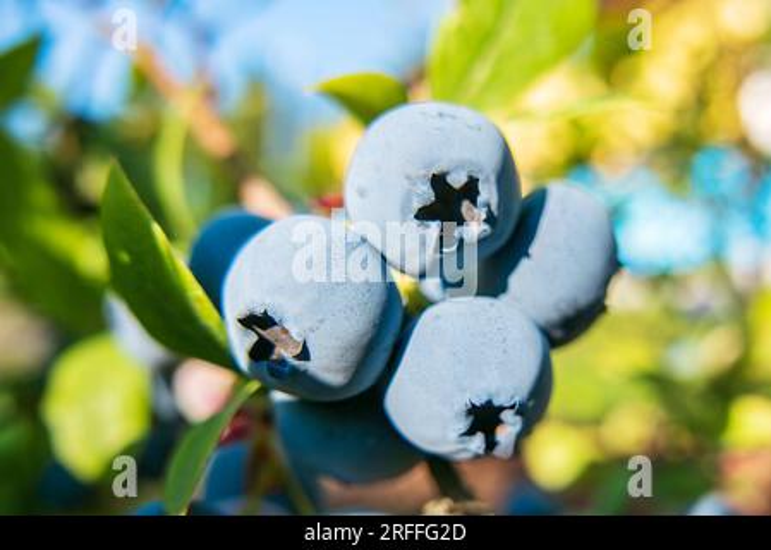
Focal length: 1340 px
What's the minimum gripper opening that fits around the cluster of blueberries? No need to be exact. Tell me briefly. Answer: A grasp on the cluster of blueberries requires a jaw opening of about 3 centimeters.
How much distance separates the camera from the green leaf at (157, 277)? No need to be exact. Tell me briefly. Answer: From where the picture was taken, the green leaf at (157, 277) is about 12 centimeters away.
